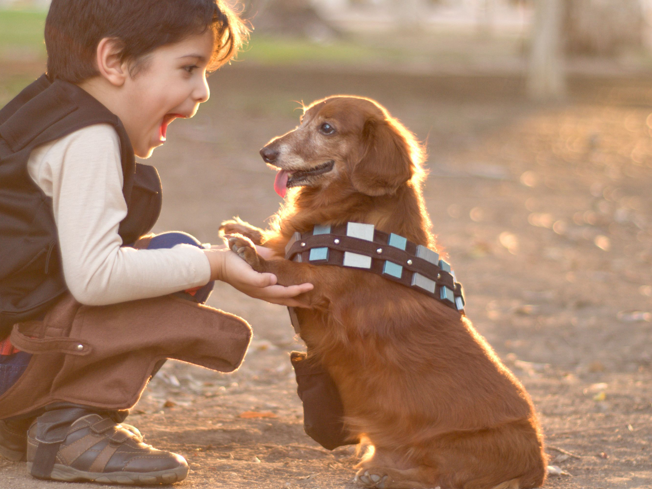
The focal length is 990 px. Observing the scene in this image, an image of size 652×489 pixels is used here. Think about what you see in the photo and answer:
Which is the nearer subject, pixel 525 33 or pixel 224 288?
pixel 224 288

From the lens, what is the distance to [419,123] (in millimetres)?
12355

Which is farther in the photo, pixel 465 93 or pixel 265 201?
pixel 465 93

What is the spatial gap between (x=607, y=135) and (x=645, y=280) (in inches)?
234

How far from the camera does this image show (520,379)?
4.94 metres

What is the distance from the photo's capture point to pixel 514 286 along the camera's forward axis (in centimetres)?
655

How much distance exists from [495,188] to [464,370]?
6451 mm

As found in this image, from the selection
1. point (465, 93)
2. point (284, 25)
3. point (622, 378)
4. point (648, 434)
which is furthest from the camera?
point (284, 25)

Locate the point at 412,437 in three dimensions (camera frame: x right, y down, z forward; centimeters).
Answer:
(28, 63, 327)

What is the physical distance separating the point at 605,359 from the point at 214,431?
2393 mm

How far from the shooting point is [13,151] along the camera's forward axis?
9.67 ft

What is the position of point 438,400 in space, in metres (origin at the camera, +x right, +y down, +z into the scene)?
(0.36, 0.50, 3.21)

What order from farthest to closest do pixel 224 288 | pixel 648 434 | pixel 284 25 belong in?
pixel 284 25, pixel 224 288, pixel 648 434

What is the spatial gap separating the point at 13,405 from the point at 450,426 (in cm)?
140

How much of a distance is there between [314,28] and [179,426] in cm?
2388

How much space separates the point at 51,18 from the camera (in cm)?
305

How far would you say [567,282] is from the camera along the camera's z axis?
6.71m

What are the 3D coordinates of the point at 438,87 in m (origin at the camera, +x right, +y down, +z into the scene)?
(1.83, -2.56, 16.35)

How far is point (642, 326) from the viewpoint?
580cm

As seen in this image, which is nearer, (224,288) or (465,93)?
(224,288)

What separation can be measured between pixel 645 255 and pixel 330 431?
4661 millimetres

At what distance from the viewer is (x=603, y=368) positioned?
5.20m

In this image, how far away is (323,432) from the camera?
351cm
